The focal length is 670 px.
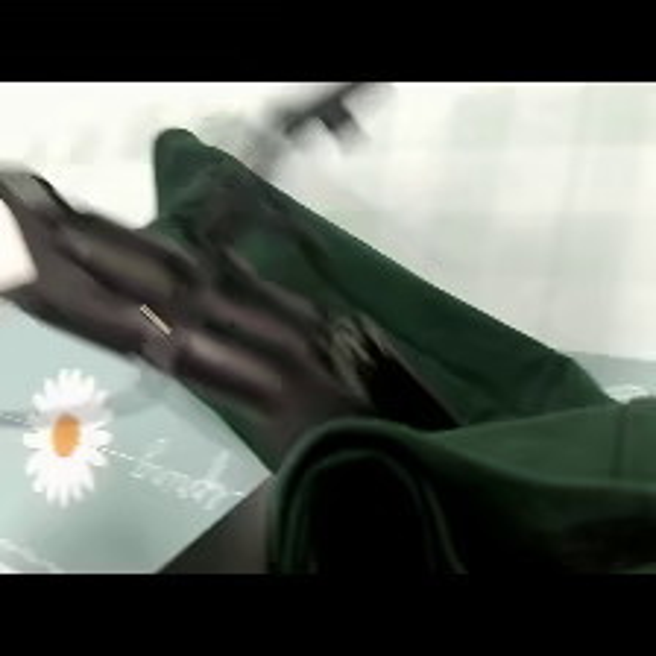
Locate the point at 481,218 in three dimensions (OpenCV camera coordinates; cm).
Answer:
(12.7, -9.5, 43.4)

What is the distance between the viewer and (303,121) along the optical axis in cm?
52.8

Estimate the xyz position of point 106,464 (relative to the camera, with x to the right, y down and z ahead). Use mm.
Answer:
(-158, 89, 596)

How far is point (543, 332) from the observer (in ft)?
1.311

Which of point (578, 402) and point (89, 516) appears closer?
point (578, 402)

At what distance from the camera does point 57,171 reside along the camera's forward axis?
698mm

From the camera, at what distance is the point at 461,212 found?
1.453 feet

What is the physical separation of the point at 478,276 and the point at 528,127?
9.9 cm

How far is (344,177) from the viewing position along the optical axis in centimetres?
50.1

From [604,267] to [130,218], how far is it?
0.411m

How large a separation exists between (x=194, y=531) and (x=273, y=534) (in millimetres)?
383

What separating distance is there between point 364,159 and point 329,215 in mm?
47

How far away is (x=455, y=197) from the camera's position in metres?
0.448

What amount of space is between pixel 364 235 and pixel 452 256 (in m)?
0.071

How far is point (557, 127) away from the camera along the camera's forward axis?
1.366 feet

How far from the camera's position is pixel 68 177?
0.687 m

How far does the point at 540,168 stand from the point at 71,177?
18.29 inches

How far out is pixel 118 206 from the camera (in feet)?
2.080

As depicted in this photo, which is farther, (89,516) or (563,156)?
(89,516)

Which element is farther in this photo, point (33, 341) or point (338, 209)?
point (33, 341)

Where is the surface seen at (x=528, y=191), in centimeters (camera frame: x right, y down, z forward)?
(15.2, -10.8, 41.9)
